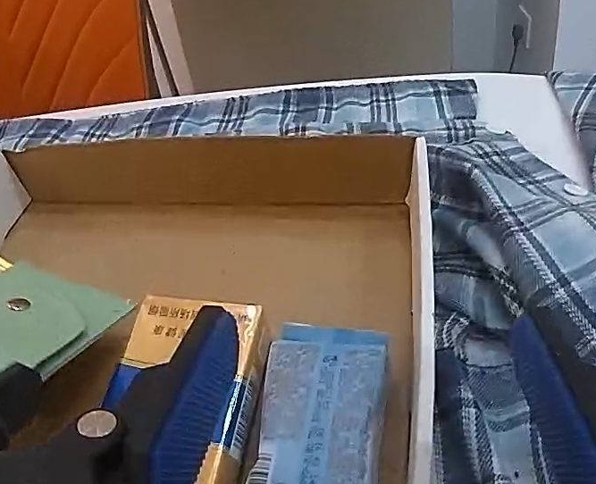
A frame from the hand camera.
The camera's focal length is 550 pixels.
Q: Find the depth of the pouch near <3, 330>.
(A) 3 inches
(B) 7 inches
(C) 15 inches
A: B
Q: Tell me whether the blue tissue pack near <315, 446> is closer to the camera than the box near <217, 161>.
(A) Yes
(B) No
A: A
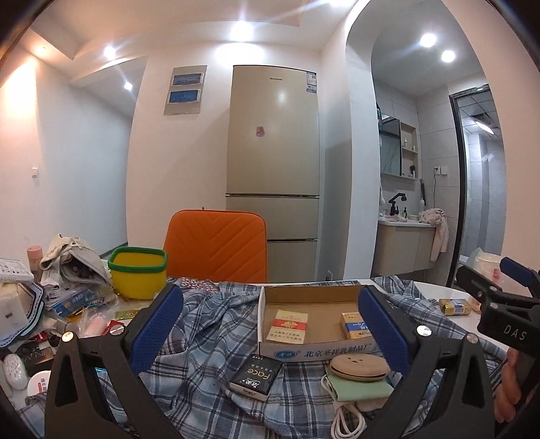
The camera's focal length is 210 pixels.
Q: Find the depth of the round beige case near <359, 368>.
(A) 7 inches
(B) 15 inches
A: A
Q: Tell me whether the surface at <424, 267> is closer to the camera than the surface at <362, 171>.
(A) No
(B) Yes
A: A
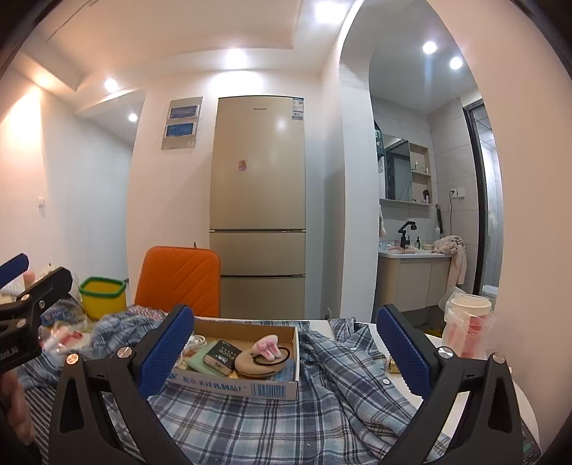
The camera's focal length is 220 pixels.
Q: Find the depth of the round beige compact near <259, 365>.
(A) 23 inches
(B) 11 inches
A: B
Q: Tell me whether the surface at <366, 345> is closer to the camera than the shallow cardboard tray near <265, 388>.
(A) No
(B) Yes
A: A
